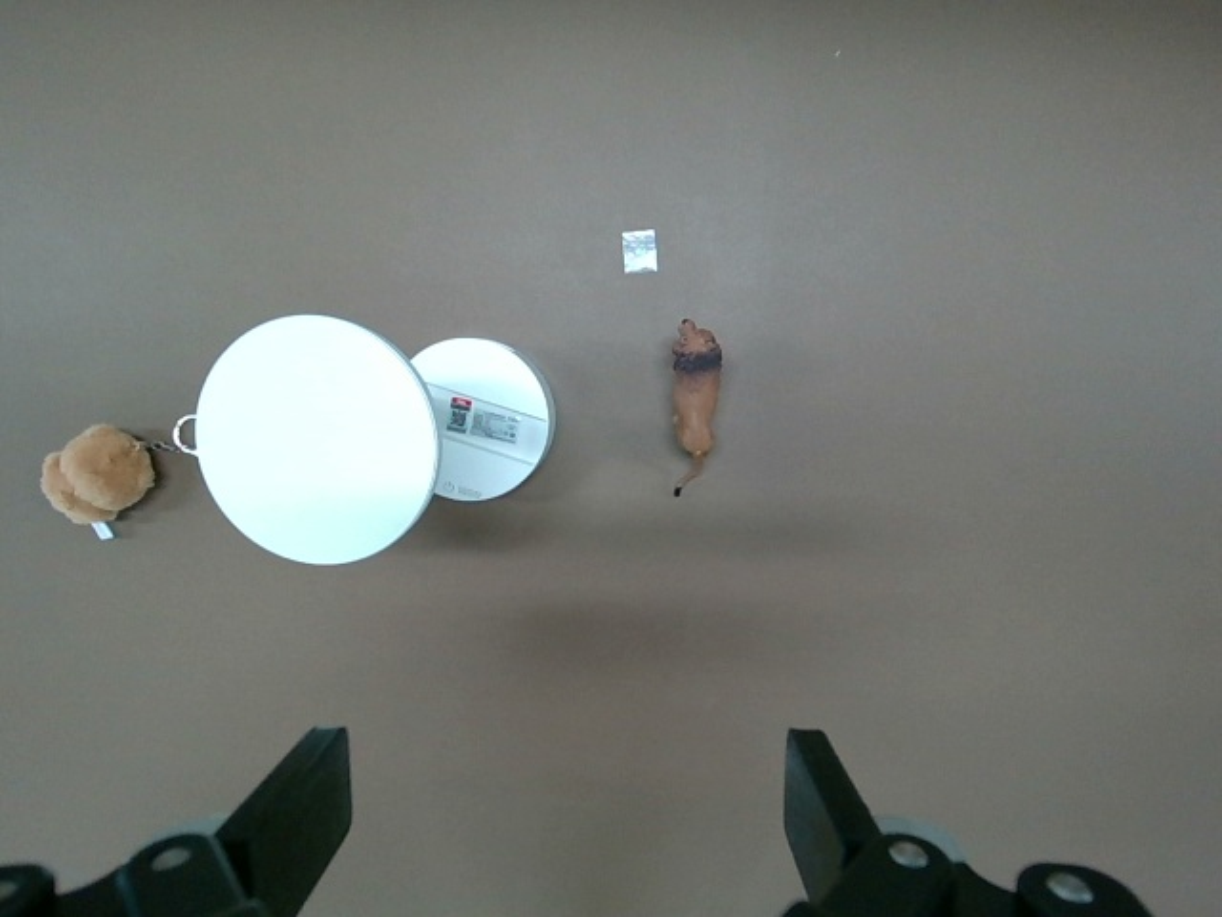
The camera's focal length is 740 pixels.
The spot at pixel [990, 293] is 0 centimetres above the table.
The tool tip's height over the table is 40 centimetres.
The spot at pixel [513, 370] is 3 centimetres above the table.
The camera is 56 centimetres above the table.
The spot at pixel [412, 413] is 23 centimetres above the table.
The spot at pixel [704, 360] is 6 centimetres above the table.
